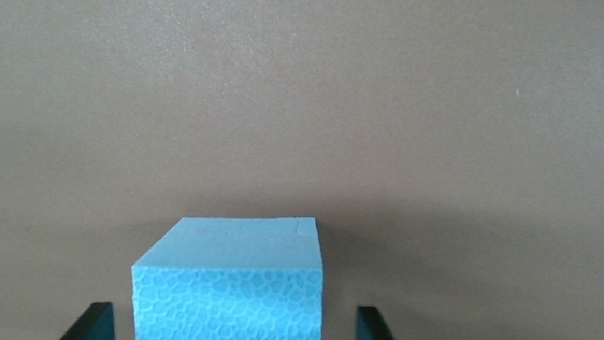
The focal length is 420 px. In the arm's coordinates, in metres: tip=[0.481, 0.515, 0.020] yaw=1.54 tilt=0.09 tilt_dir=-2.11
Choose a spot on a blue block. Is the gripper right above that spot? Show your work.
Blue block: pixel (229, 303)
Spot straight below the gripper: (238, 314)
Offset right in the image ≈ 0.003 m
Offset up in the image ≈ 0.021 m
Image right, in the arm's axes = (cos(yaw), sin(yaw)) = (cos(1.54), sin(1.54)) = (0.031, 1.000)
Image up, in the arm's axes = (-sin(yaw), cos(yaw)) = (-1.000, 0.031)
Move = offset right × image right + offset up × image up = 0.003 × (0.031, 1.000) + 0.021 × (-1.000, 0.031) = (-0.021, 0.004) m
Goal = tip + move = (0.481, 0.515) + (-0.021, 0.004) = (0.460, 0.519) m
Length of the move = √((-0.021)² + 0.004²) = 0.021 m
Lined up (within 0.02 m)? 0.021 ≥ 0.02, so no
